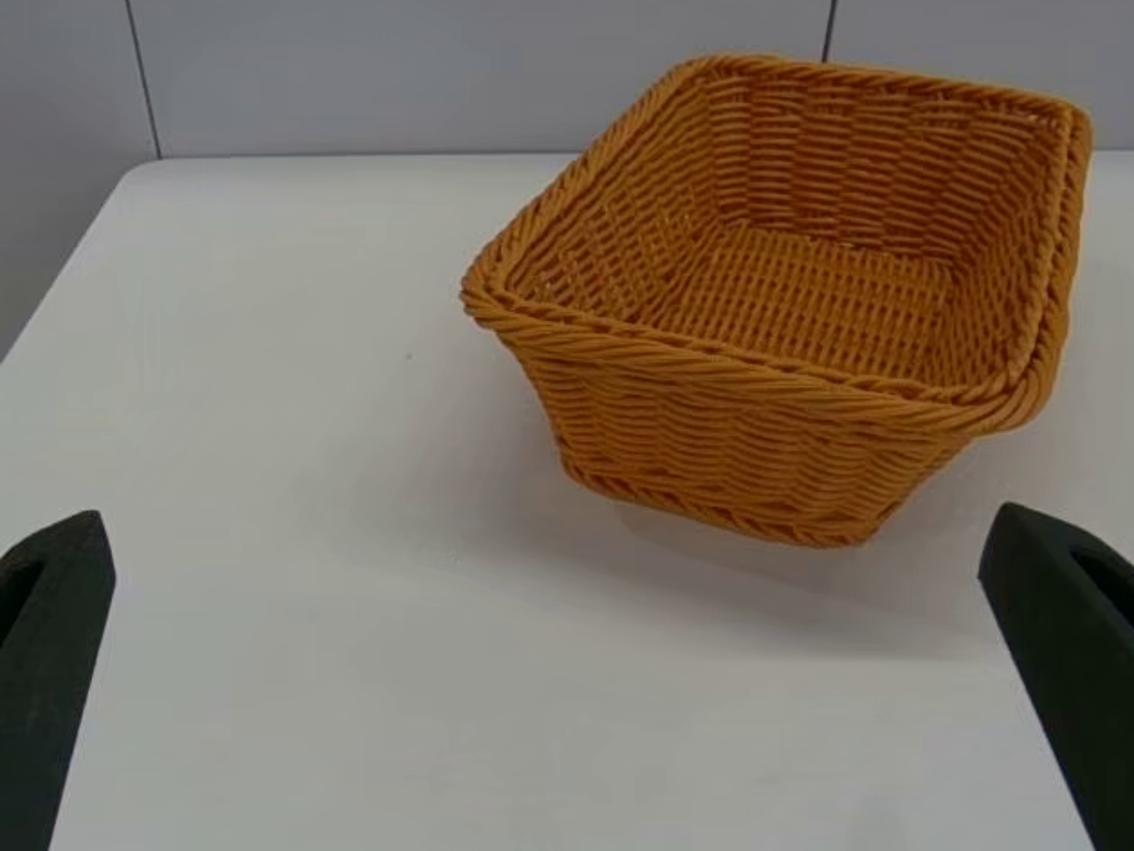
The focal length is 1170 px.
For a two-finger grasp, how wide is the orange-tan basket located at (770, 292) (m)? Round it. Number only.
0.20
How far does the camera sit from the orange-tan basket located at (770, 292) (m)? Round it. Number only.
0.55
